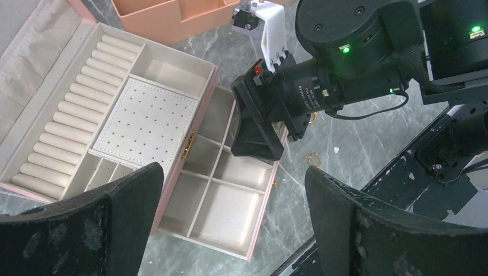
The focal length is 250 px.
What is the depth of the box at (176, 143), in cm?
31.0
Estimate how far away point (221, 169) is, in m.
0.37
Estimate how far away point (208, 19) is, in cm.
41.2
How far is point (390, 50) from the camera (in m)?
0.18
